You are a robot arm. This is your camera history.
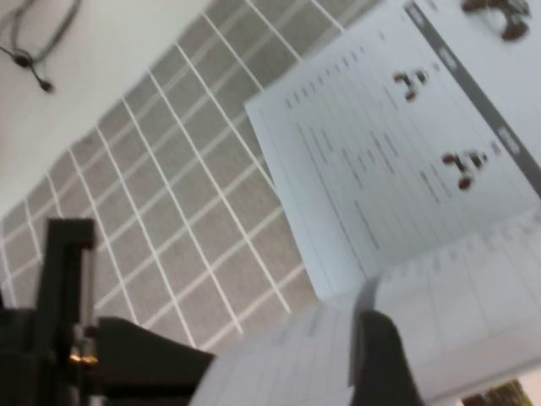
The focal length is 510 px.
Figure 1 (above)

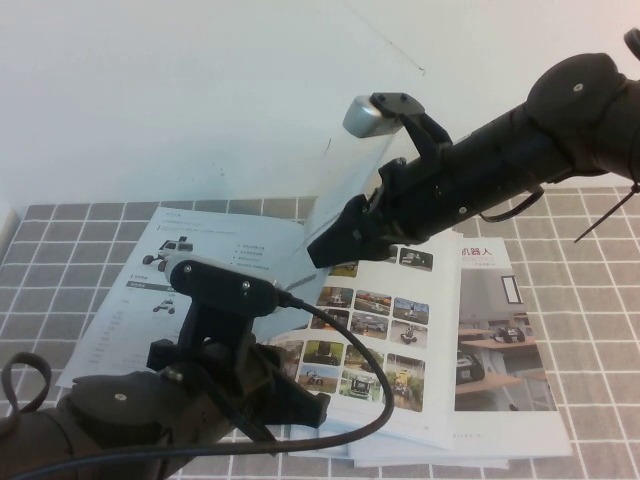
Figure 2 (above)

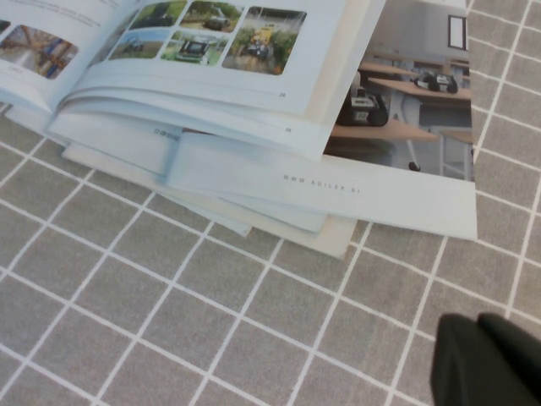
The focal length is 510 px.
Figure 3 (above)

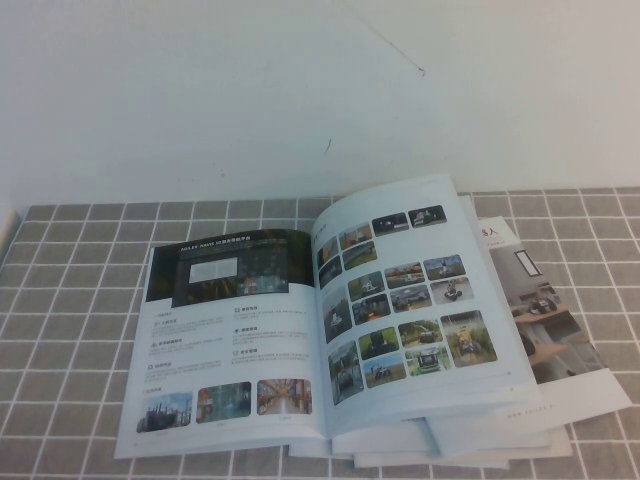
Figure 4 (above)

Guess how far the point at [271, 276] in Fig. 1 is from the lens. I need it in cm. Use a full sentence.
The range from the camera to the point at [271, 276] in Fig. 1 is 35 centimetres.

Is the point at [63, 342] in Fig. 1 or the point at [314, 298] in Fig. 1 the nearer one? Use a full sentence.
Comparing the point at [63, 342] in Fig. 1 with the point at [314, 298] in Fig. 1, the nearer to the camera is the point at [63, 342] in Fig. 1.

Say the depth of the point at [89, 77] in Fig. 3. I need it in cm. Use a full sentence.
From the lens, the point at [89, 77] in Fig. 3 is about 36 centimetres away.

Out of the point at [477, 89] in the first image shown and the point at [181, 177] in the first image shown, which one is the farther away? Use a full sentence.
Comparing the point at [181, 177] in the first image shown and the point at [477, 89] in the first image shown, the more distant object is the point at [181, 177] in the first image shown.

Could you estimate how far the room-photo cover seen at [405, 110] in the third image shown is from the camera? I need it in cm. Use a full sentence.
The camera depth at the room-photo cover seen at [405, 110] in the third image shown is 40 centimetres.

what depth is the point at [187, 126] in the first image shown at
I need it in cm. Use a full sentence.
In camera coordinates, the point at [187, 126] in the first image shown has a depth of 44 centimetres.

